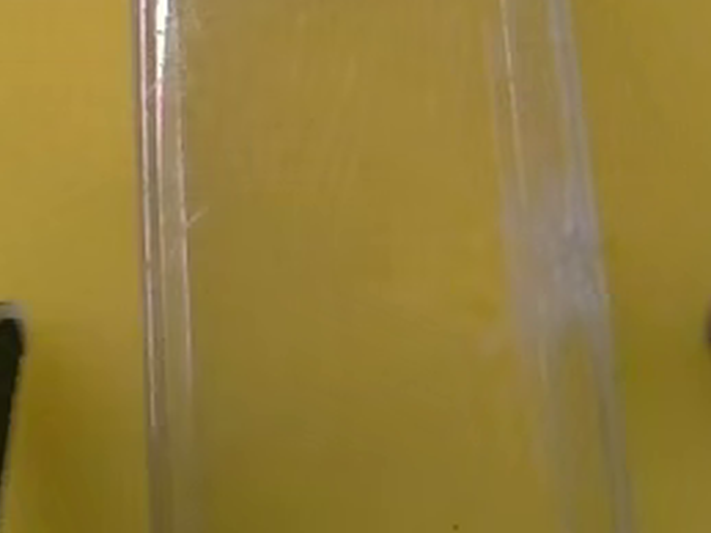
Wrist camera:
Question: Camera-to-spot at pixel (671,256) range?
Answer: Around 4.0 inches.

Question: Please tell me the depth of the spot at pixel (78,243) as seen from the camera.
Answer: 3.9 inches or so.

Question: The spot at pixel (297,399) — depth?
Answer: About 3.9 inches from the camera.

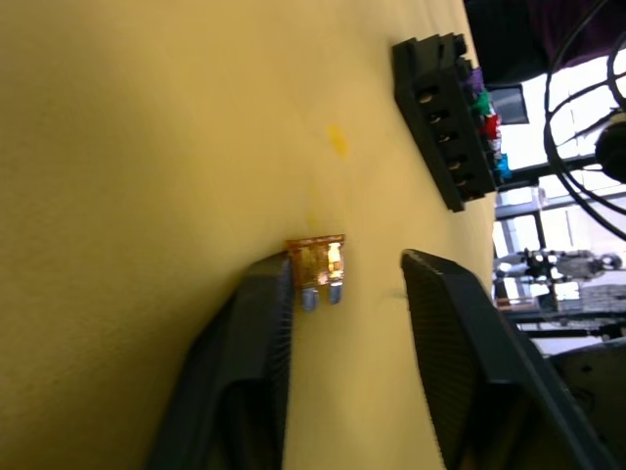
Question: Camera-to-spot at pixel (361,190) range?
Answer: Around 5.3 inches.

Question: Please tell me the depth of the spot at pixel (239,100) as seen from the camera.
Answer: 3.5 inches or so.

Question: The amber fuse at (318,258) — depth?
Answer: About 3.8 inches from the camera.

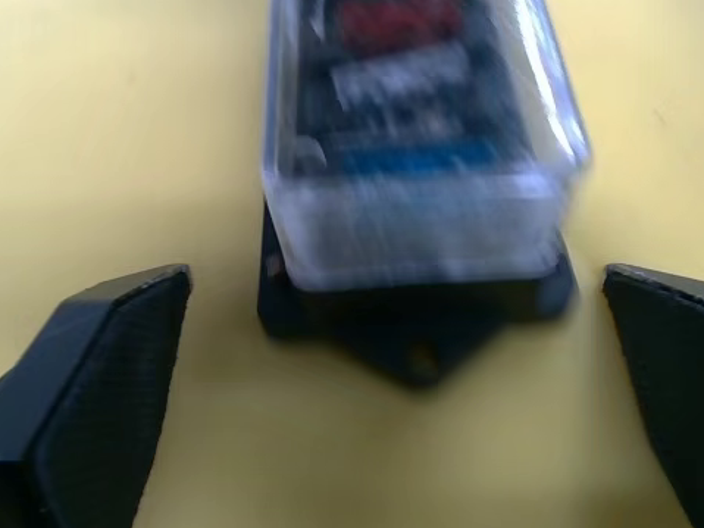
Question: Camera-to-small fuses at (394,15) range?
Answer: Around 3.5 inches.

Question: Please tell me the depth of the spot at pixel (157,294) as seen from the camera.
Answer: 3.4 inches or so.

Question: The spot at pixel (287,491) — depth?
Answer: About 3.4 inches from the camera.

